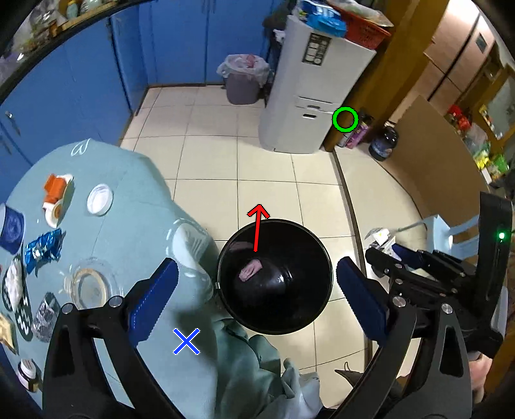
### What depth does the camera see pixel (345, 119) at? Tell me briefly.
About 89.9 cm from the camera.

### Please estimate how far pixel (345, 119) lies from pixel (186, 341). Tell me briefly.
roughly 109.1 cm

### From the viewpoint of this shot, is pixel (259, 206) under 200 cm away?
Yes

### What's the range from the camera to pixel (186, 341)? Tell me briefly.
Close to 15.5 cm.

